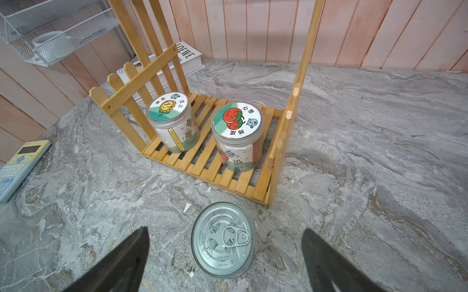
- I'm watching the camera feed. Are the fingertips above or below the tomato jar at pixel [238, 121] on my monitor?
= Below
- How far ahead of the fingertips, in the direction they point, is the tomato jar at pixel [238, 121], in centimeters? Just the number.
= 18.3
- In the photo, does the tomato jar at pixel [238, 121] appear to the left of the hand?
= No
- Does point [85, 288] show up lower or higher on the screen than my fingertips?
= Lower
